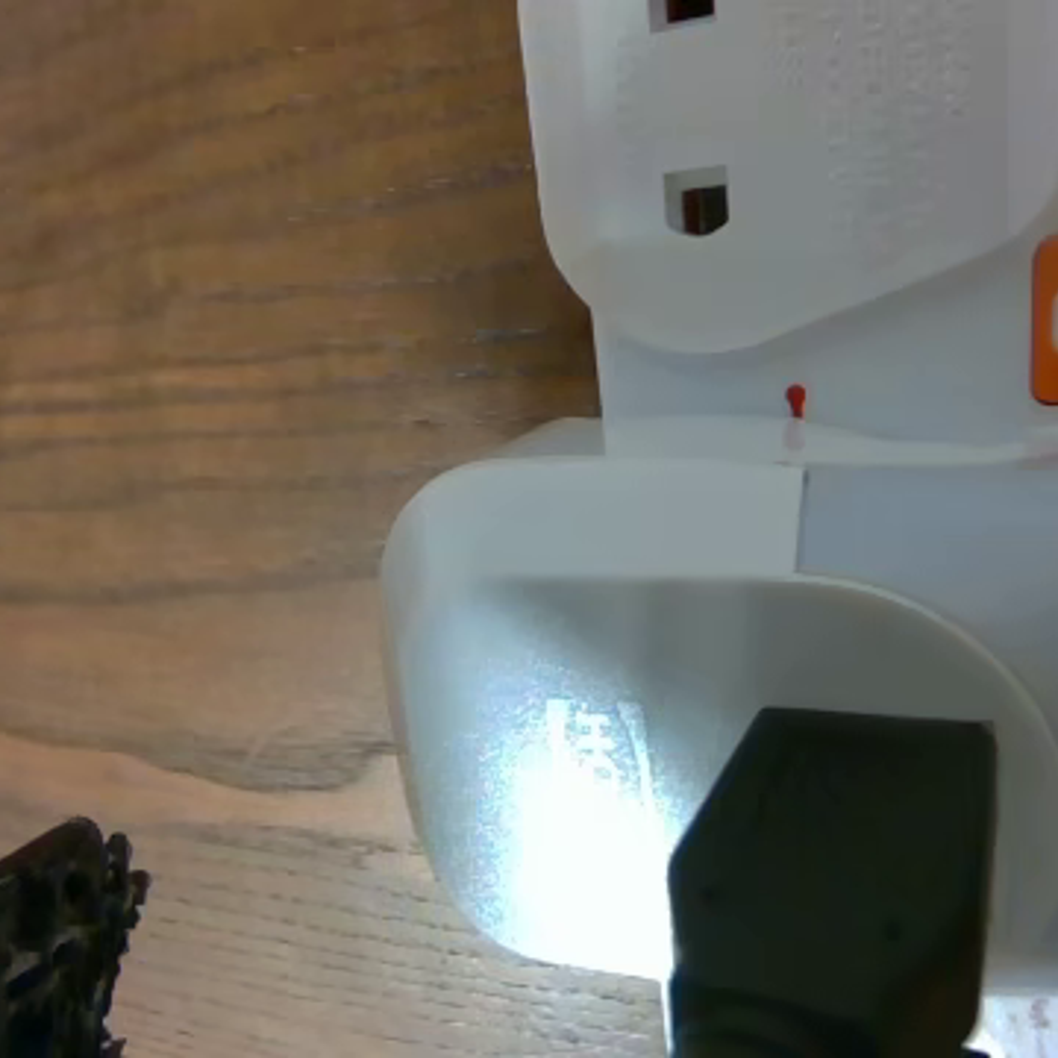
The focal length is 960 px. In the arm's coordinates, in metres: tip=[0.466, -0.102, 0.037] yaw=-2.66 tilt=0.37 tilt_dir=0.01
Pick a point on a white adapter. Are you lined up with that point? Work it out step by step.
White adapter: at (927, 216)
Where the gripper would land: (559, 873)
Gap right in the image ~ 0.029 m
Gap up in the image ~ 0.062 m
Image right, in the arm's axes = (cos(yaw), sin(yaw)) = (cos(-2.66), sin(-2.66)) = (-0.886, -0.463)
Image up, in the arm's axes = (-sin(yaw), cos(yaw)) = (0.463, -0.886)
Move = gap right * image right + gap up * image up = 0.029 * (-0.886, -0.463) + 0.062 * (0.463, -0.886) = (0.003, -0.068) m
Goal = tip + move = (0.466, -0.102) + (0.003, -0.068) = (0.469, -0.170) m
Distance to move = sqrt(0.003**2 + (-0.068)**2) = 0.068 m
Lined up (within 0.02 m)? 0.068 >= 0.02, so no
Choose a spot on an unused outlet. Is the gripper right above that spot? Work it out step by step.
Unused outlet: at (697, 186)
Where the gripper would land: (559, 873)
Gap right in the image ~ 0.009 m
Gap up in the image ~ 0.065 m
Image right, in the arm's axes = (cos(yaw), sin(yaw)) = (cos(-2.66), sin(-2.66)) = (-0.886, -0.463)
Image up, in the arm's axes = (-sin(yaw), cos(yaw)) = (0.463, -0.886)
Move = gap right * image right + gap up * image up = 0.009 * (-0.886, -0.463) + 0.065 * (0.463, -0.886) = (0.022, -0.062) m
Goal = tip + move = (0.466, -0.102) + (0.022, -0.062) = (0.488, -0.164) m
Distance to move = sqrt(0.022**2 + (-0.062)**2) = 0.066 m
Lined up (within 0.02 m)? 0.066 >= 0.02, so no
